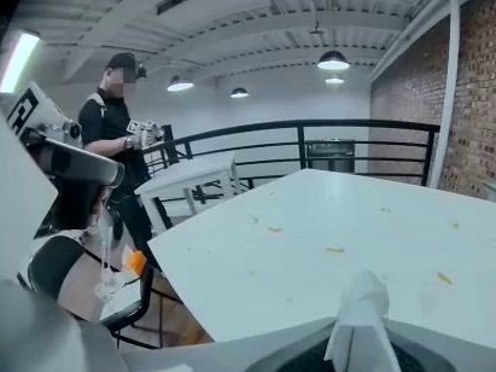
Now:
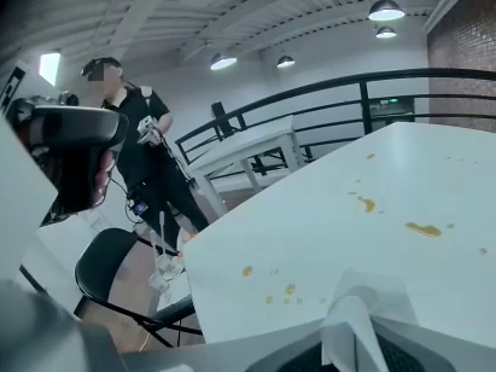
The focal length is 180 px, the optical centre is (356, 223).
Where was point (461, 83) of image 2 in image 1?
[393, 131]
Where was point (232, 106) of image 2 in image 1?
[181, 132]
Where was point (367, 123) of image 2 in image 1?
[303, 162]
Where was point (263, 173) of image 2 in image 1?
[202, 201]
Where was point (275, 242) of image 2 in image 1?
[204, 237]
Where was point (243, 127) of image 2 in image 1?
[188, 154]
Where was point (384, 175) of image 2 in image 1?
[271, 206]
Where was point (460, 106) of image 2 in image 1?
[391, 150]
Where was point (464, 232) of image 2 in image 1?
[292, 231]
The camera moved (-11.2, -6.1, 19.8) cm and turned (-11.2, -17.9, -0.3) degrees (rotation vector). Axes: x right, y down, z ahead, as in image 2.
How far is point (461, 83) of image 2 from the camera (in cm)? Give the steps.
Same point in image 1: (393, 131)
Lens distortion: too large to triangulate
Depth ≈ 250.2 cm
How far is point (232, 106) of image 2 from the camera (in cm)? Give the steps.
Same point in image 1: (181, 132)
Lens distortion: too large to triangulate
Depth ≈ 402.0 cm
